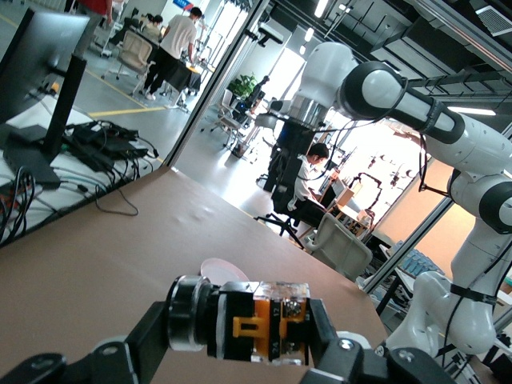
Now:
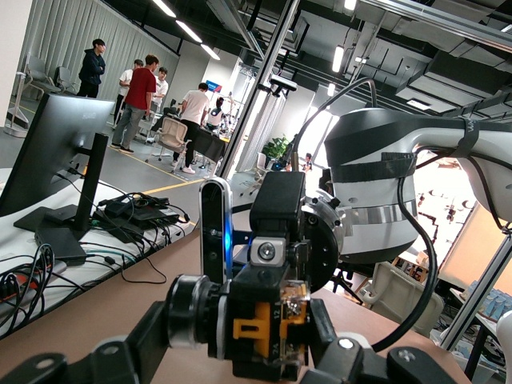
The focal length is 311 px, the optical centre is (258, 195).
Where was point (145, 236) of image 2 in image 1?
[115, 167]
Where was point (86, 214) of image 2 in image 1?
[56, 139]
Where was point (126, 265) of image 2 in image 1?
[99, 194]
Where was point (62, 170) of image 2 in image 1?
[33, 88]
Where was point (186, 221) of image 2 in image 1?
[154, 156]
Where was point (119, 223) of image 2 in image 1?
[90, 151]
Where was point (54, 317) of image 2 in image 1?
[37, 238]
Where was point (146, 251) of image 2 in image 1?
[116, 182]
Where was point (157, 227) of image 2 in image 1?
[127, 159]
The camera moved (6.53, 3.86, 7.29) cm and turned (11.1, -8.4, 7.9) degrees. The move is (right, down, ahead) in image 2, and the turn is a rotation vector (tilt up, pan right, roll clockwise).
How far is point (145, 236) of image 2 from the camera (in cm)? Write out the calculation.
Same point in image 1: (115, 167)
Lens distortion: small
Corrected for the turn = (115, 167) rotated by (-11.1, 8.4, -7.9) degrees = (168, 243)
Shift in x = 168 - 145 = 23 px
Pixels from centre = 168 - 258 = -90 px
Depth = (focal length · move right - pixels from centre · move ahead) / shift = (311 · 6.53 - (-90) · 7.29) / 23 = (2030.83 - (-656.1)) / 23 = 2686.93 / 23 = 116.8 cm
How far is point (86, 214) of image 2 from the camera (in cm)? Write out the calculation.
Same point in image 1: (56, 139)
Lens distortion: small
Corrected for the turn = (56, 139) rotated by (-11.1, 8.4, -7.9) degrees = (116, 225)
Shift in x = 116 - 86 = 30 px
Pixels from centre = 116 - 258 = -142 px
Depth = (focal length · move right - pixels from centre · move ahead) / shift = (311 · 6.53 - (-142) · 7.29) / 30 = (2030.83 - (-1035.18)) / 30 = 3066.01 / 30 = 102.2 cm
